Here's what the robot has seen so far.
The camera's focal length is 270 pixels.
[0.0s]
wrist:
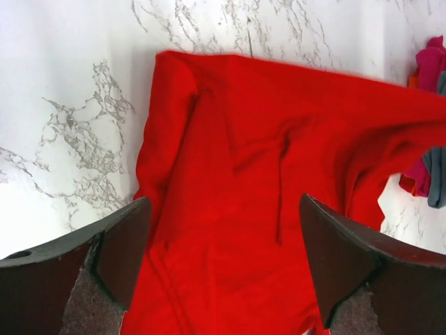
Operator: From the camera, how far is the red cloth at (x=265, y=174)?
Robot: 316 millimeters
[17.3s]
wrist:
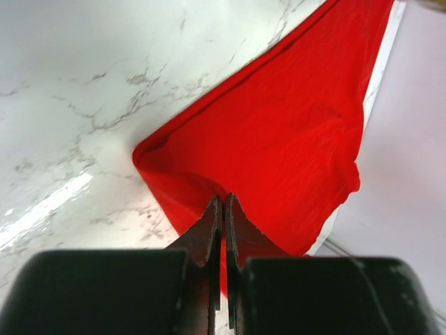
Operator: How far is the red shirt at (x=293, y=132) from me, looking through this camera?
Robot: 311 millimeters
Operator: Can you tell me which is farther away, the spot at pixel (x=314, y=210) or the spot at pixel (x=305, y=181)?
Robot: the spot at pixel (x=314, y=210)
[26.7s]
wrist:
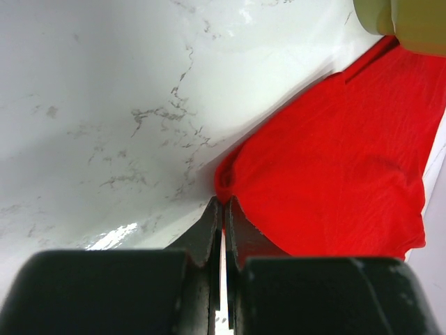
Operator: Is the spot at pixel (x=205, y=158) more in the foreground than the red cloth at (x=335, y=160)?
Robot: yes
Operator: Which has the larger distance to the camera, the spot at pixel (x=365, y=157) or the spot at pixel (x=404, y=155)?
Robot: the spot at pixel (x=404, y=155)
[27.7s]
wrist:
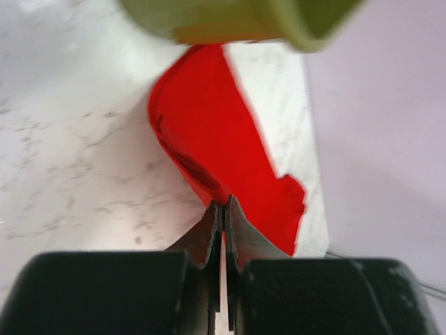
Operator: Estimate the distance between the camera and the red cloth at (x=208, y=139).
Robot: 373 millimeters
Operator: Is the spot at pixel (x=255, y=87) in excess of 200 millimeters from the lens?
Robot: yes
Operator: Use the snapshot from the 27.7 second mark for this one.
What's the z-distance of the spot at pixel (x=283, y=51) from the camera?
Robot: 508 millimeters
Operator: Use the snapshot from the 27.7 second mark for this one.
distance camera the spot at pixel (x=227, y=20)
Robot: 194 millimeters
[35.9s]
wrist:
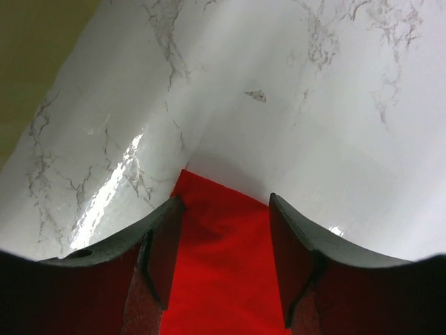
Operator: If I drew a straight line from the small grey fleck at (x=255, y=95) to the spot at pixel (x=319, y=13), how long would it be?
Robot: 54 millimeters
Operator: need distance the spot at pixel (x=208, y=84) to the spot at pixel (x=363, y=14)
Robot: 92 millimeters
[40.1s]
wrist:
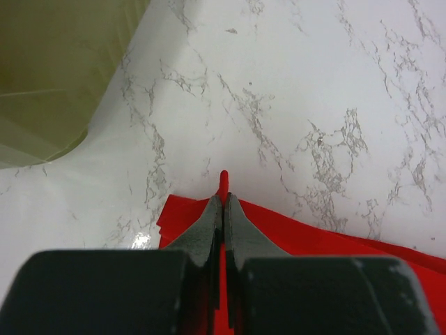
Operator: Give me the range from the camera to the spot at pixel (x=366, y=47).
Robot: 303 millimeters
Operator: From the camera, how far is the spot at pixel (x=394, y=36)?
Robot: 312 millimeters
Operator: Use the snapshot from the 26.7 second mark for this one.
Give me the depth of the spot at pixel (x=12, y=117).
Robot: 85 millimeters
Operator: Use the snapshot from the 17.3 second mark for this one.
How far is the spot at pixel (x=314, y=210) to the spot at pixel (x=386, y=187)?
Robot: 234 millimeters
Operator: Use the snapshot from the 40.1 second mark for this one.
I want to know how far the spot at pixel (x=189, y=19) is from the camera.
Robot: 281 millimeters
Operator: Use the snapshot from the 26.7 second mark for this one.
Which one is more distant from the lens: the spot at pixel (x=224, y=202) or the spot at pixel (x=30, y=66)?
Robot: the spot at pixel (x=224, y=202)
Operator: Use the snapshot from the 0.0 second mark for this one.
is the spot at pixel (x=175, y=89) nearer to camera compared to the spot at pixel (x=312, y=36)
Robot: yes
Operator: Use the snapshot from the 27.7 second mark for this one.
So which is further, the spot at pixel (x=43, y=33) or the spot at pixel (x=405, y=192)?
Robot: the spot at pixel (x=405, y=192)
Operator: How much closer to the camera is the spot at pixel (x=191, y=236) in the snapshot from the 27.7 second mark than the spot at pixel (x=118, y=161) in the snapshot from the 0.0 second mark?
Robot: 148 millimeters
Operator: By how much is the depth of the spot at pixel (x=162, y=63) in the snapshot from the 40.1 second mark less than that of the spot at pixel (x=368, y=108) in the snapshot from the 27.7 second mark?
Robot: 311 millimeters
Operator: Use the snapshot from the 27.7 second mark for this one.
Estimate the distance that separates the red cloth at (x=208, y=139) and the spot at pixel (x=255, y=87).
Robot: 143 millimeters
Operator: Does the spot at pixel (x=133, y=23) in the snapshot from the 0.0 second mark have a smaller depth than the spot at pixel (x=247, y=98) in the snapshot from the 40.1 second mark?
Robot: yes
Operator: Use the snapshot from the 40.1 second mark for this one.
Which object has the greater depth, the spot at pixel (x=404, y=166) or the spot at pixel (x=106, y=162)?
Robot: the spot at pixel (x=404, y=166)
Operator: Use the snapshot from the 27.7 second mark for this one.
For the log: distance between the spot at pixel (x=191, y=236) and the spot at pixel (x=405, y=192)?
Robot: 748 millimeters
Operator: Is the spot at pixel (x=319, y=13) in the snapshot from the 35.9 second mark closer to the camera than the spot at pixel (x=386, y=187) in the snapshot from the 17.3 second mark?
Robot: yes
